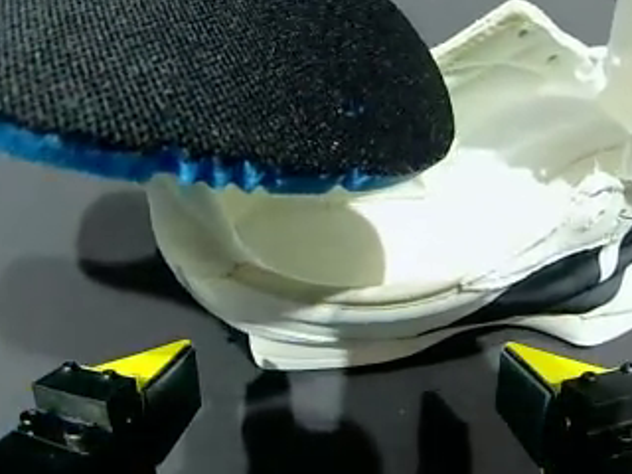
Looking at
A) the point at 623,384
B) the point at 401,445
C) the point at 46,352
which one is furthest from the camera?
the point at 46,352

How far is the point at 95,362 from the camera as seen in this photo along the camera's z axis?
0.653 ft

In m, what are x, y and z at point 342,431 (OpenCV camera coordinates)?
(0.010, 0.088, 0.174)

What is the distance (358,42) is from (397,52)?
0.039 ft

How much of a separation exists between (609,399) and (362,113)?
0.067m

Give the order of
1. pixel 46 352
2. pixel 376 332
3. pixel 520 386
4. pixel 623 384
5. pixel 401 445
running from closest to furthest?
pixel 623 384
pixel 520 386
pixel 376 332
pixel 401 445
pixel 46 352

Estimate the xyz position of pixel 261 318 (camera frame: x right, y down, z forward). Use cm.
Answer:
(-1.6, 2.3, 11.7)

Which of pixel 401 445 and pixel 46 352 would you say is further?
pixel 46 352

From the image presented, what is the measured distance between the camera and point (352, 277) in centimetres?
11.3

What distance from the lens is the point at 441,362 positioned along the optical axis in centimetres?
18.0

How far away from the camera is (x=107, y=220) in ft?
0.765

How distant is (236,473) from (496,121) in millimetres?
191

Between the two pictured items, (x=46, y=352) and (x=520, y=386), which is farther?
(x=46, y=352)

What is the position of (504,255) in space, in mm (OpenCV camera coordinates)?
(46, 5, 96)

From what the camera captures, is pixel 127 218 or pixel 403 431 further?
pixel 127 218

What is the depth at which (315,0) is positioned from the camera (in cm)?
7.0

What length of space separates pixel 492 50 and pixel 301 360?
0.476 ft

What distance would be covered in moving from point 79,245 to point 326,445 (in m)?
0.180

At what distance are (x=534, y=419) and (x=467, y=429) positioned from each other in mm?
96

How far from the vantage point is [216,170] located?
0.150 ft

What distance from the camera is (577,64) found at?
0.111 m

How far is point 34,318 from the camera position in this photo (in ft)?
0.700

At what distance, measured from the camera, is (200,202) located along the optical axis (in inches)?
3.73
